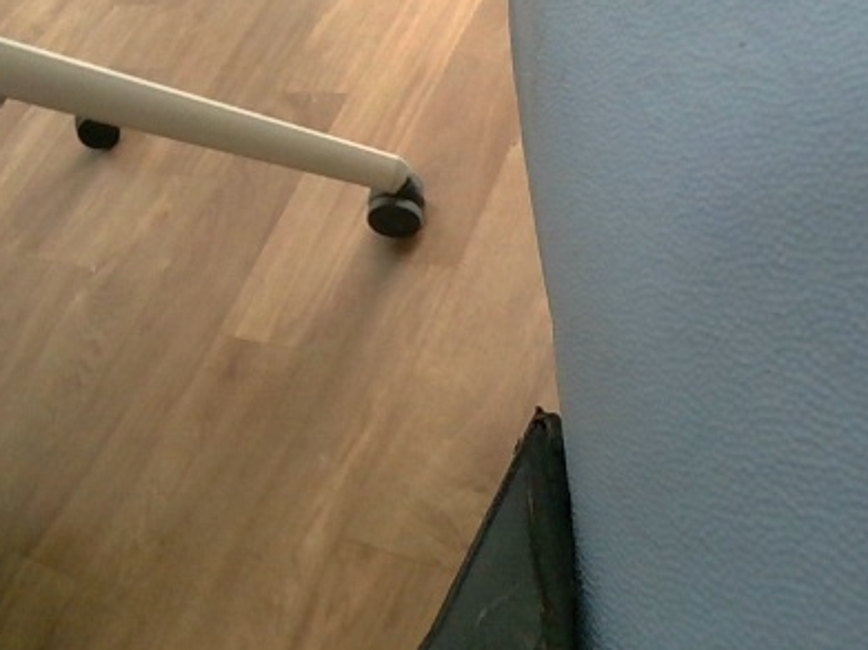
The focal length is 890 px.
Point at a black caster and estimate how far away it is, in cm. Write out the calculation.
Location: (396, 211)
Edges: (369, 217), (425, 203)
Span in pixels = sqrt((425 - 369)^2 + (217 - 203)^2) = 58 px
Actual span: about 5.0 cm
Distance from the camera = focal length * actual span / span in pixels = 890 * 5.0 / 58 = 76.7 cm
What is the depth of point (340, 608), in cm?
62.3
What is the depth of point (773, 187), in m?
0.063
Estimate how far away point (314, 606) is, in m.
0.631
